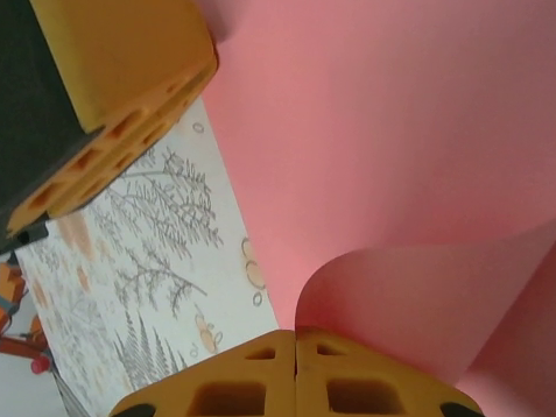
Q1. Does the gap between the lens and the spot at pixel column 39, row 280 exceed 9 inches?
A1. Yes

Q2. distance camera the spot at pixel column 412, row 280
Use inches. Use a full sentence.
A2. The distance between the lens and the spot at pixel column 412, row 280 is 3.0 inches.

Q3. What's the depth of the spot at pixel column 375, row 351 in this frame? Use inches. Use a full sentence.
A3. Measured from the camera, the spot at pixel column 375, row 351 is 3.2 inches away.

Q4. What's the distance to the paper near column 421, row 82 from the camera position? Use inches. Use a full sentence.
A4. Looking through the camera, the paper near column 421, row 82 is about 2.9 inches away.

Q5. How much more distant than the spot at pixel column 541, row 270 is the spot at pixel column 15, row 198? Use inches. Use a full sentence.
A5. The offset in depth of the spot at pixel column 15, row 198 relative to the spot at pixel column 541, row 270 is 0.9 inches.

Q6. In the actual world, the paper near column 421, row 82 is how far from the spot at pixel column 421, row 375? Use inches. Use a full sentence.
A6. The spot at pixel column 421, row 375 lies at a distance from the paper near column 421, row 82 of about 1.8 inches.

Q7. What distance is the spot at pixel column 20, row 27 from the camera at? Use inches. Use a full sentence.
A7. The photo places the spot at pixel column 20, row 27 at a depth of 3.2 inches.

